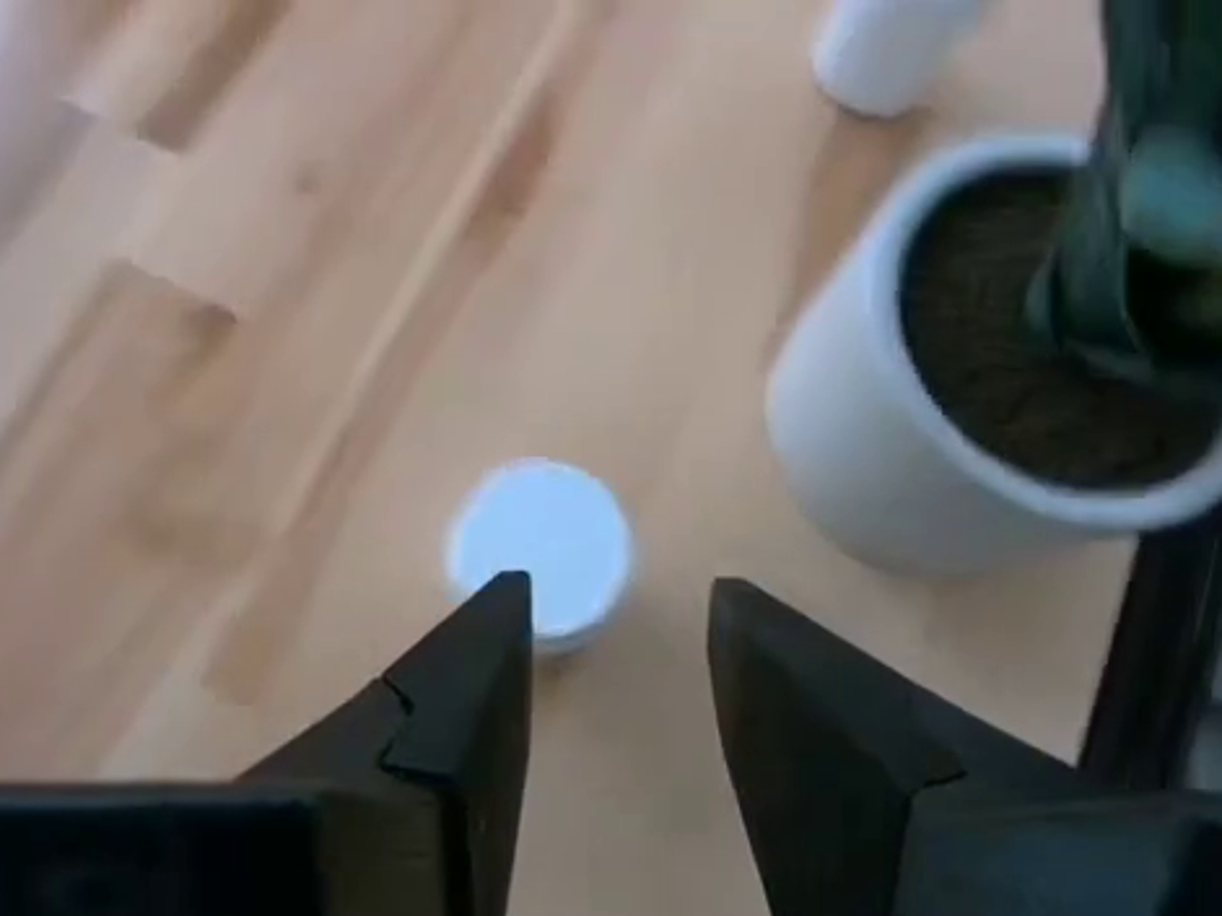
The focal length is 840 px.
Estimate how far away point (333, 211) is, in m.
0.263
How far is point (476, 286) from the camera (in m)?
0.260
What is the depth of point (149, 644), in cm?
22.6
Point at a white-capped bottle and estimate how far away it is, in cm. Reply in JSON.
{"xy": [540, 548], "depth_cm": 17.1}
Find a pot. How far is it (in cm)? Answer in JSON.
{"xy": [989, 390], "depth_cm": 18.6}
